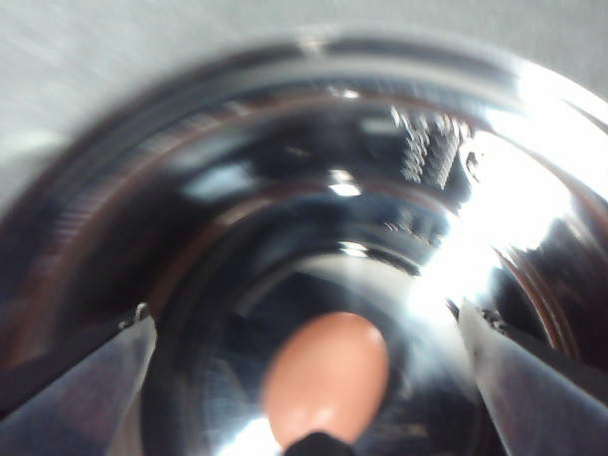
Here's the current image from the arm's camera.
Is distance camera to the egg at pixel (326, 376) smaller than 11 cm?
no
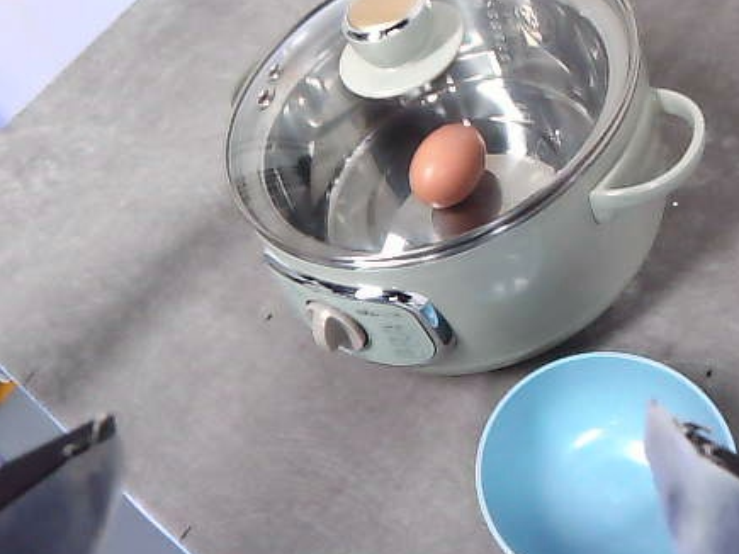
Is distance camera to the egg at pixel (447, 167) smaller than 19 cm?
no
